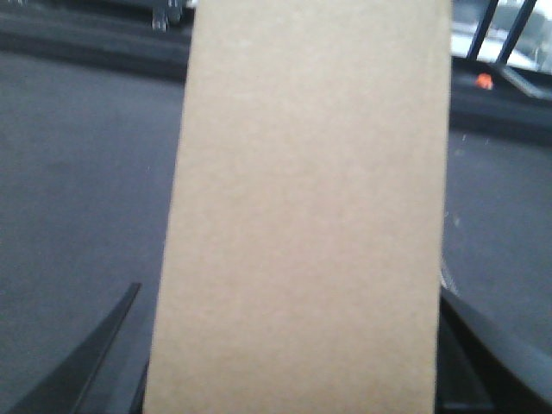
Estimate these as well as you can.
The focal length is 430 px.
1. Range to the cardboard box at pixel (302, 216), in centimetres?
approx. 8.7 cm
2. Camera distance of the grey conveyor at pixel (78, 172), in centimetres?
approx. 62.2 cm
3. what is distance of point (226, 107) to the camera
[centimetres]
approx. 8.8 cm
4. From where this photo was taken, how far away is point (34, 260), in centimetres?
approx. 47.1 cm
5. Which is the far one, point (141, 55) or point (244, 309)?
point (141, 55)
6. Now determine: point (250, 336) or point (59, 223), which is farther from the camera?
point (59, 223)
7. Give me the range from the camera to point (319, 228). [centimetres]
approx. 8.6 cm
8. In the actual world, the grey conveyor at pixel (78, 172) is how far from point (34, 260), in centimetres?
approx. 18.4 cm
